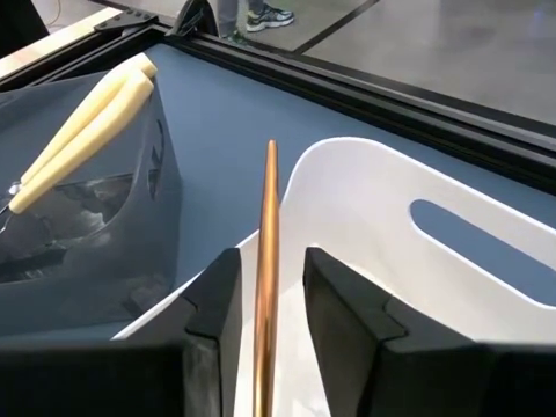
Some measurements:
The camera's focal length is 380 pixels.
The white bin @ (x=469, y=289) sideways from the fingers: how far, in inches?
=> right 3.2 in
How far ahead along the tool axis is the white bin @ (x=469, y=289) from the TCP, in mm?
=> about 31 mm
